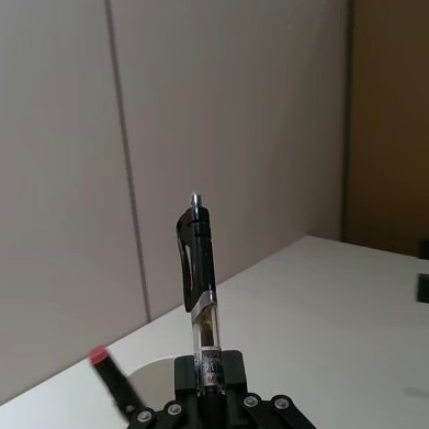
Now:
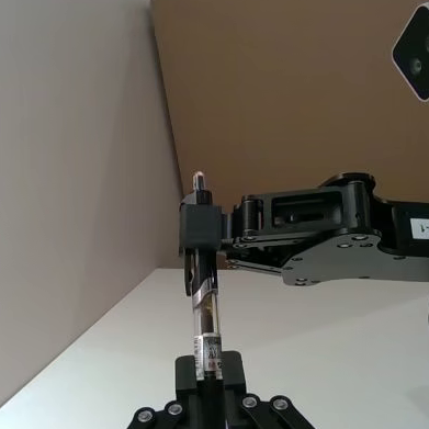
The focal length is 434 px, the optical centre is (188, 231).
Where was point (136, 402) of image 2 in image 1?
[266, 349]
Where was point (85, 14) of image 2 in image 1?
out of view
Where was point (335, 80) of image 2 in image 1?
out of view
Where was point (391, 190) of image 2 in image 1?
out of view
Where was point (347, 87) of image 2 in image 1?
out of view
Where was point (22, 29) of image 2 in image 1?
out of view
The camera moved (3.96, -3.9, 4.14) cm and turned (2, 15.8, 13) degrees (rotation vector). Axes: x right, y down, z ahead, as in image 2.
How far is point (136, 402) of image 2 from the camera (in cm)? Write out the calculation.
Same point in image 1: (266, 349)
Lens distortion: small
Corrected for the turn = (266, 349) rotated by (-2, -15.8, -13) degrees = (173, 356)
Disparity in y = 356 - 402 = -46 px
Pixels from centre = 356 - 231 = 125 px
Depth = (focal length * move down - pixels from centre * move ahead) / disparity = (434 * (-3.9) - 125 * 4.14) / (-46) = (-1692.6 - 517.5) / (-46) = -2210.1 / (-46) = 48.0 cm
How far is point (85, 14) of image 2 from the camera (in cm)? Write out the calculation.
Same point in image 1: out of view, so can't triangulate
Estimated depth ~ 62.9 cm
